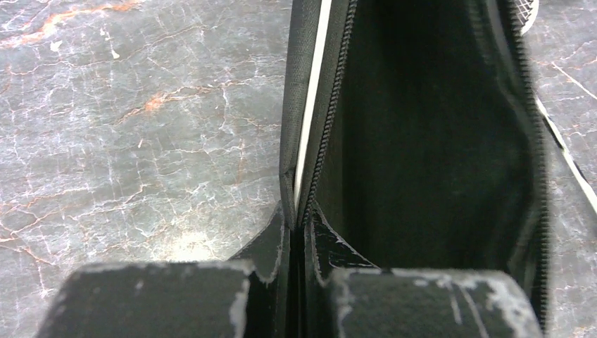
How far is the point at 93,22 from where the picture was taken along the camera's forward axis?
0.883 feet

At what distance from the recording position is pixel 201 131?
26.6 cm

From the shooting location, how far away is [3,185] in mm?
231

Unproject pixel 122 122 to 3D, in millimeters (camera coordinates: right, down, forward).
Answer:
(-153, -40, 256)

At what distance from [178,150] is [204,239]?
0.078m

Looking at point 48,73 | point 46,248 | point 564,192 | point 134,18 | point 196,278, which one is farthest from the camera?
point 564,192

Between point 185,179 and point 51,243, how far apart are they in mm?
107

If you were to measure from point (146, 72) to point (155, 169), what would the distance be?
0.088 metres

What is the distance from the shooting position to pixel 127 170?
24.9 centimetres

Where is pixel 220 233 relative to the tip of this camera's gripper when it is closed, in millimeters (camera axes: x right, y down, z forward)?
(-67, 34, 102)

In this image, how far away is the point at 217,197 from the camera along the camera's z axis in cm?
25.7

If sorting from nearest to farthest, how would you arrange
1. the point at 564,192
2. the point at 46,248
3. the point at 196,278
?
1. the point at 196,278
2. the point at 46,248
3. the point at 564,192

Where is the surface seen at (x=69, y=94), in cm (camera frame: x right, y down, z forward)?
(-19.6, -6.4, 25.3)

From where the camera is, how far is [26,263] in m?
0.223

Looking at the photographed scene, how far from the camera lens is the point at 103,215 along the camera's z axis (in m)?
0.239

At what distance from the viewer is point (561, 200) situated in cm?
31.7

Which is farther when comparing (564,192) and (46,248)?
(564,192)

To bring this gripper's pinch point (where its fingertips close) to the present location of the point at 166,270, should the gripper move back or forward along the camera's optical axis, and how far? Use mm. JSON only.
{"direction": "back", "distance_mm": 116}

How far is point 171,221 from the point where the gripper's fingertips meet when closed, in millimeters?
145

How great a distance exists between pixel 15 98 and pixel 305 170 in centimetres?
27.1

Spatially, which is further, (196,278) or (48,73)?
(48,73)

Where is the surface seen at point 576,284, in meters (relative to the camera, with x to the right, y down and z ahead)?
(0.271, 0.113, 0.300)

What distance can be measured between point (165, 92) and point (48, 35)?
4.29 inches

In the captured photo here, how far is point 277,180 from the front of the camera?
0.269m

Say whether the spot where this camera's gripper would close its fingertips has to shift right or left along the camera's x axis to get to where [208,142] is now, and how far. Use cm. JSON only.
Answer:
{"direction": "left", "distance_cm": 8.1}

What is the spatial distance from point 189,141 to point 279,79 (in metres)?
0.101

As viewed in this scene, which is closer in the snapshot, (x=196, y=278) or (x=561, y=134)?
(x=196, y=278)
